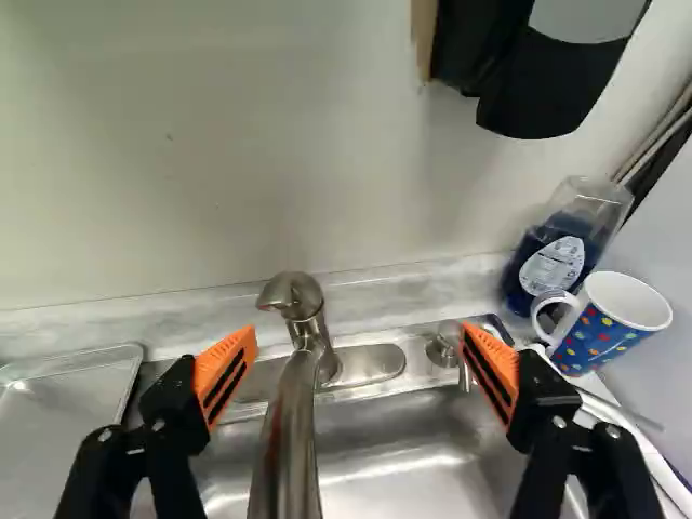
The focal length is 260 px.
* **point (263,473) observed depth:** 14 centimeters
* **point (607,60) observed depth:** 16 centimeters
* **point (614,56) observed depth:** 16 centimeters
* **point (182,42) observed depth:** 20 centimeters
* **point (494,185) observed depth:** 34 centimeters
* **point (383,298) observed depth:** 42 centimeters
